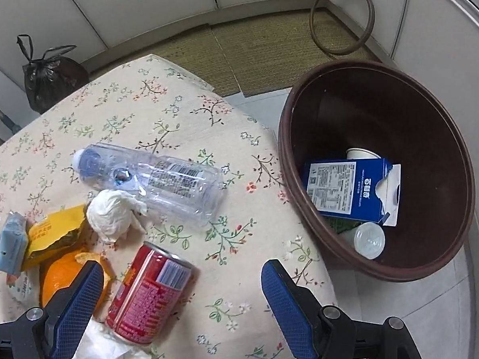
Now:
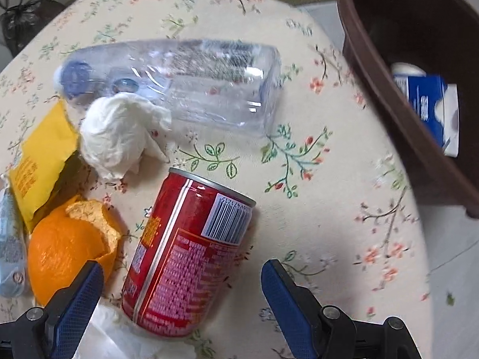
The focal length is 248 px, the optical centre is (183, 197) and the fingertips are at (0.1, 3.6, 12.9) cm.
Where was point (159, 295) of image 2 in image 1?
[130, 313]
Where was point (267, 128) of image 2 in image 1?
[211, 218]
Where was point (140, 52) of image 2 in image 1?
[133, 159]
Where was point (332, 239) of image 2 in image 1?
[248, 293]
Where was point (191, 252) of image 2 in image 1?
[150, 290]
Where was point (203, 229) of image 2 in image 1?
[157, 278]
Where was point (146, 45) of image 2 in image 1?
[138, 154]
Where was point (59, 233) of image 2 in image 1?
[68, 271]
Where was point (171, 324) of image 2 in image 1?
[135, 332]
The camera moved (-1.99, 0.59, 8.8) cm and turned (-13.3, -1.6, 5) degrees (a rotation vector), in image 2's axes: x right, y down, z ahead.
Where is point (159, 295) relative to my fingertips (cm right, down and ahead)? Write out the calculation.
Same point in image 1: (130, 313)
Lens distortion: too large to triangulate
Depth by eye: about 11.1 cm
Right of the camera: about -1.1 cm
Down from the camera: about 4.6 cm
Offset = (right, down, depth) - fingertips = (-1.1, 4.6, 11.1) - (0.1, 3.6, 12.9) = (-1.2, 1.0, -1.8) cm
If I closed now, would that point be between the fingertips? yes
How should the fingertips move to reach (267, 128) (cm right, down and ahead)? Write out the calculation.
Same point in image 1: (211, 218)
Lens distortion: too large to triangulate
Depth by eye: about 14.7 cm
Right of the camera: about 5.4 cm
Down from the camera: about -4.4 cm
Offset = (right, down, depth) - fingertips = (5.4, -4.4, 14.7) - (0.1, 3.6, 12.9) = (5.3, -8.0, 1.8) cm
If I closed now, would that point be between the fingertips? no
